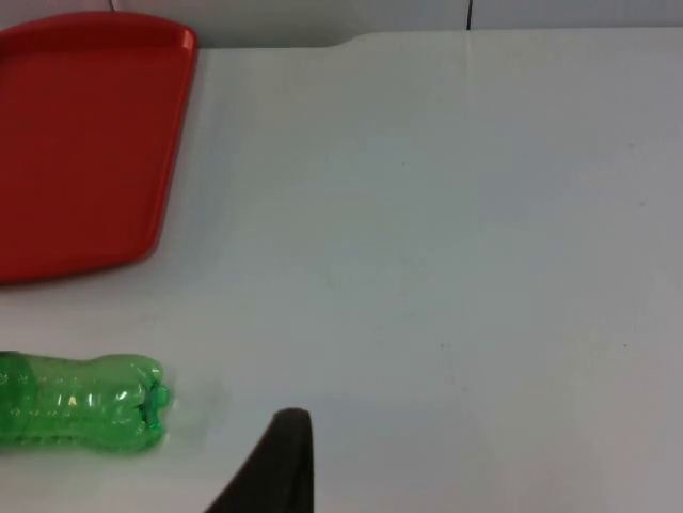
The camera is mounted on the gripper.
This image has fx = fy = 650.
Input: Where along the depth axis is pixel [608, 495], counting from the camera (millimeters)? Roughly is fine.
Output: 386 millimetres.
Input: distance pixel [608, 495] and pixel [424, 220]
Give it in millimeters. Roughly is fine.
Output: 248 millimetres.
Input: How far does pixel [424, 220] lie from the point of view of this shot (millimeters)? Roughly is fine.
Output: 539 millimetres.
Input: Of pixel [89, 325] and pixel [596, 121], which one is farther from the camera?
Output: Pixel [596, 121].
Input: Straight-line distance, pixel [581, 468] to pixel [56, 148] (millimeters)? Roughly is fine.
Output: 528 millimetres.
